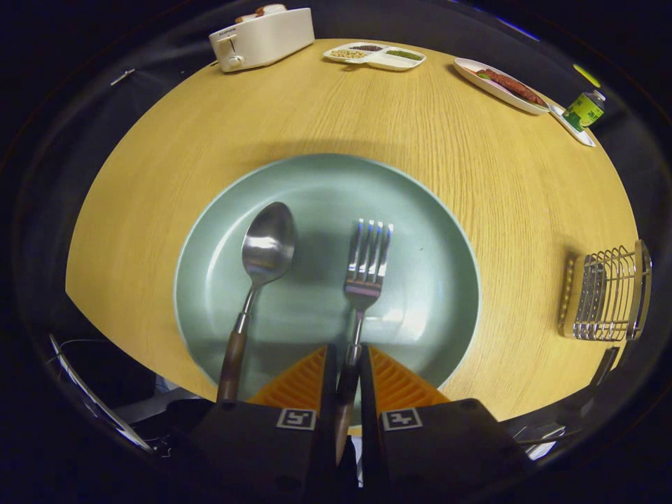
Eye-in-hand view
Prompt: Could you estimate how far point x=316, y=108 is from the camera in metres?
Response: roughly 0.209m

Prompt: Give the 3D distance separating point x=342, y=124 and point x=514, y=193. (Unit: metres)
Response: roughly 0.194m

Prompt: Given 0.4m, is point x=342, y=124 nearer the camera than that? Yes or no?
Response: yes

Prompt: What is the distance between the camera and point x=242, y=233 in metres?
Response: roughly 0.163m

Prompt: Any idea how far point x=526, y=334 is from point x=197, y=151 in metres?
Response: roughly 0.407m

